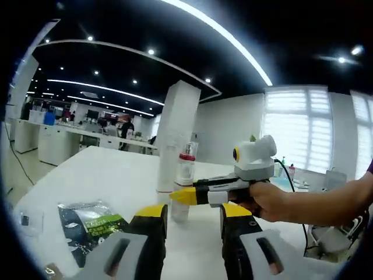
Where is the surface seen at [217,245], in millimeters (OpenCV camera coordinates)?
(44, 164, 154)

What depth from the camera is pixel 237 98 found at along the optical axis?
301.7 cm

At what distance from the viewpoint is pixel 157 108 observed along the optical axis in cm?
472.5

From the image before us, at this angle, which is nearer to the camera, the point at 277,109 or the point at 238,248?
the point at 238,248

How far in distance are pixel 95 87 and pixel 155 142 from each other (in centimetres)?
356.6

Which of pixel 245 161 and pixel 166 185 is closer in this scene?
pixel 245 161

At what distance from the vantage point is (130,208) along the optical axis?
0.210m

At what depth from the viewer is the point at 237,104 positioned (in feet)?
9.787

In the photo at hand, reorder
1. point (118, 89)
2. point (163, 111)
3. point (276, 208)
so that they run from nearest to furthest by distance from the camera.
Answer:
point (276, 208) → point (163, 111) → point (118, 89)

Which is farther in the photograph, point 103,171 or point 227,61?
point 227,61

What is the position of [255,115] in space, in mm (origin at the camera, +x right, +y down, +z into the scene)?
(1482, -730, 2494)

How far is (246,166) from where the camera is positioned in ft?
0.589

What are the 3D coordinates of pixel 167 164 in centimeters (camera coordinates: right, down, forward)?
(-5.6, 4.0, 27.9)

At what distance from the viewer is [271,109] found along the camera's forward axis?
7.266 ft

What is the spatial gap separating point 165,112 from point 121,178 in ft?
9.190

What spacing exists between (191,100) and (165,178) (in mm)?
2937

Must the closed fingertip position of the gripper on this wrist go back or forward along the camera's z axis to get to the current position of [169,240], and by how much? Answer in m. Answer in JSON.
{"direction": "forward", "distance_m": 0.027}

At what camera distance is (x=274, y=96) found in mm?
2186

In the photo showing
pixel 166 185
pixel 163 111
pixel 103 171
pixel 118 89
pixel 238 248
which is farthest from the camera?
pixel 118 89

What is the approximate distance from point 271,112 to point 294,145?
905 mm

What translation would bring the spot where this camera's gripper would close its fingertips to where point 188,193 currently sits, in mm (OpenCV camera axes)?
(-2, 24, 62)

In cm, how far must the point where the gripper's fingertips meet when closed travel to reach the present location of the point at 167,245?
10.2

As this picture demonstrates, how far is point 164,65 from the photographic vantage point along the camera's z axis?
8.020ft

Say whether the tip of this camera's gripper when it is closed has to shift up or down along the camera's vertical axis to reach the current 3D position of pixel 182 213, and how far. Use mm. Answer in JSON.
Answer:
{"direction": "down", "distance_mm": 72}

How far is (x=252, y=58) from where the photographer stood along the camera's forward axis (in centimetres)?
145.5

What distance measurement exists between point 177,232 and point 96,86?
537.5 cm

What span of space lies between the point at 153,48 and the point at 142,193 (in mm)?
2701
